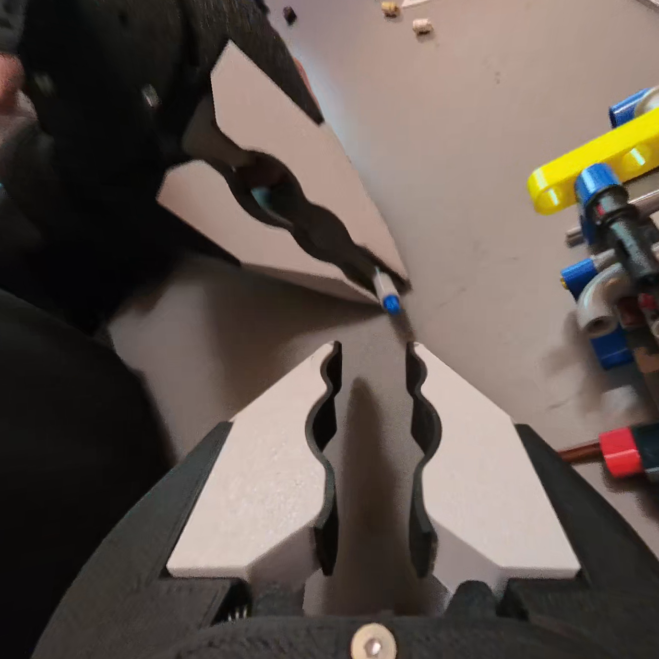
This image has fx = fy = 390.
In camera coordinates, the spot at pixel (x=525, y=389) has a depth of 12 cm.
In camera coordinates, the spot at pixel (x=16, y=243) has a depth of 28 cm.
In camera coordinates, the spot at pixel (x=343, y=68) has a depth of 27 cm.
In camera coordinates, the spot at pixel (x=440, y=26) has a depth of 23 cm.
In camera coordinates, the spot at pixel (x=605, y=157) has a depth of 8 cm.
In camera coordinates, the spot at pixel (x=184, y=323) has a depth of 27 cm.
